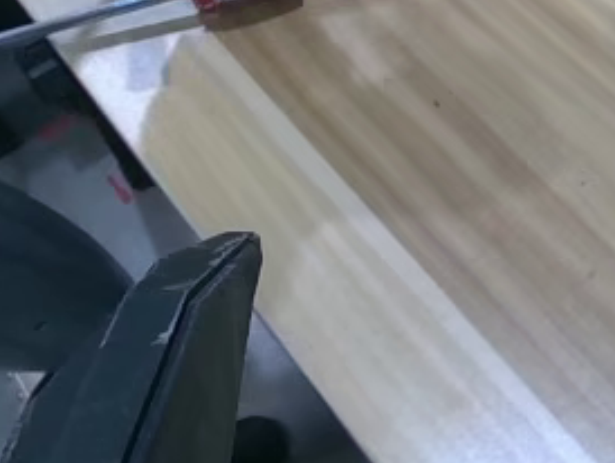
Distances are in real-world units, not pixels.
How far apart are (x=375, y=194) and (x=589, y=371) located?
3.92 inches

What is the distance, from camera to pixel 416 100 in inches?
13.53

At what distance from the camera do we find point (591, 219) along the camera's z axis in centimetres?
30.9

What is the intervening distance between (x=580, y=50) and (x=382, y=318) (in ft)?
0.455

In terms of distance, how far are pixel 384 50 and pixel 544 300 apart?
0.408 feet

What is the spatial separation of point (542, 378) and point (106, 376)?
0.709 ft

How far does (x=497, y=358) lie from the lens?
0.946 feet

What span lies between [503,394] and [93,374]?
211mm

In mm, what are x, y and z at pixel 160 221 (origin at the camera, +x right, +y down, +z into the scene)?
(-160, -12, 1025)

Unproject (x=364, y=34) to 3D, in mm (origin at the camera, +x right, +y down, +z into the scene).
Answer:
(24, -80, 363)

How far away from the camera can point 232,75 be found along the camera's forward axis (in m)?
0.361

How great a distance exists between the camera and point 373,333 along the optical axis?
299mm

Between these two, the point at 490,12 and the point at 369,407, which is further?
the point at 490,12

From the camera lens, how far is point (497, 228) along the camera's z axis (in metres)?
0.312

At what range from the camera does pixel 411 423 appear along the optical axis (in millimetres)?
283

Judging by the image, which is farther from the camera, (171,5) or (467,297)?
(171,5)

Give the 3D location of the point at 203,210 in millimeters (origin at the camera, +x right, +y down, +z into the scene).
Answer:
(-37, -8, 333)

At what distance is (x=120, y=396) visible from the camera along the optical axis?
0.090 meters

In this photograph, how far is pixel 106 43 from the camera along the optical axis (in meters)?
0.377

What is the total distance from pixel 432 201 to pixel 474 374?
6.7 cm
